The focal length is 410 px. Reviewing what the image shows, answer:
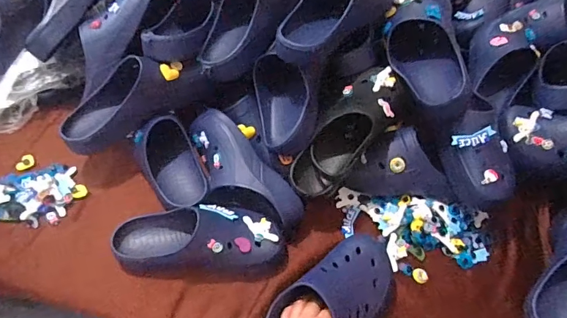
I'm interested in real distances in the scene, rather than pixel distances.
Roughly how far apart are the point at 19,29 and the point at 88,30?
0.526ft

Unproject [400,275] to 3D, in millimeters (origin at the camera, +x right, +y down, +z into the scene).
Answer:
(191, 191, 679)

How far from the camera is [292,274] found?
0.65 meters

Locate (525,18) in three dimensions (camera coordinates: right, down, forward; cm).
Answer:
(52.5, -30.6, 89.7)

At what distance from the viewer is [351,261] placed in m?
0.62

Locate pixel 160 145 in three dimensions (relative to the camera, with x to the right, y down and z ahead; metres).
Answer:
(-0.208, -0.022, 0.699)

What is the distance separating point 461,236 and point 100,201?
625 mm

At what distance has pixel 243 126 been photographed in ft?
2.31

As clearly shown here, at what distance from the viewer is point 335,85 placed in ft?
2.27

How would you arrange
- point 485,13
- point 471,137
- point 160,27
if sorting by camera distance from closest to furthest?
point 471,137 < point 160,27 < point 485,13

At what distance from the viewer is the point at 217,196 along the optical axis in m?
0.72

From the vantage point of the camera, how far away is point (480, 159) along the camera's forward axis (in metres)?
0.67

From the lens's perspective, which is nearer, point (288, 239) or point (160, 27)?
point (288, 239)

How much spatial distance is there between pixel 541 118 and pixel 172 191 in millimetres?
634

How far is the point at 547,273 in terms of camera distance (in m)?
0.62

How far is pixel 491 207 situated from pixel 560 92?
0.22m

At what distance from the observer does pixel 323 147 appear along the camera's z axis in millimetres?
672

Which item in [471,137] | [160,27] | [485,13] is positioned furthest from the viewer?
[485,13]

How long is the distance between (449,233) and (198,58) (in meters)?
0.52

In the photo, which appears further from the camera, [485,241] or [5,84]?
[5,84]

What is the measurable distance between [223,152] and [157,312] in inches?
10.48

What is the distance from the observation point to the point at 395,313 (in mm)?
640

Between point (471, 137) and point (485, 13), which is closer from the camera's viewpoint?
point (471, 137)
